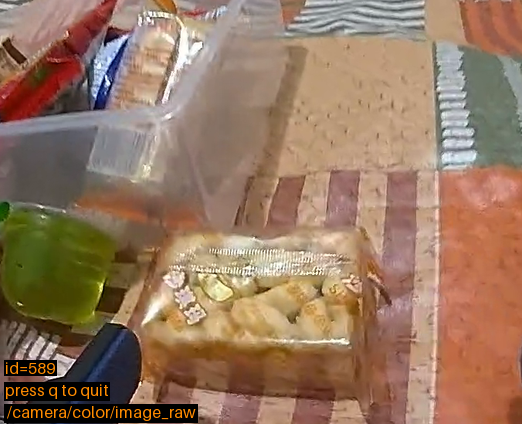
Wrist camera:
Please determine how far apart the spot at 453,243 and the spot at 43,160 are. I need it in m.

0.157

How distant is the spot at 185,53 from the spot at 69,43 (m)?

0.064

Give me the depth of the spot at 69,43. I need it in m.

0.204

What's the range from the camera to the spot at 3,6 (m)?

0.593

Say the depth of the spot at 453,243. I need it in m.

0.168

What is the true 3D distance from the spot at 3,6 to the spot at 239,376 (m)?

0.686

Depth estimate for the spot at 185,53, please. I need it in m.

0.189

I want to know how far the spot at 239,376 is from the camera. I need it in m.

0.151

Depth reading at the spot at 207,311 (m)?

0.146

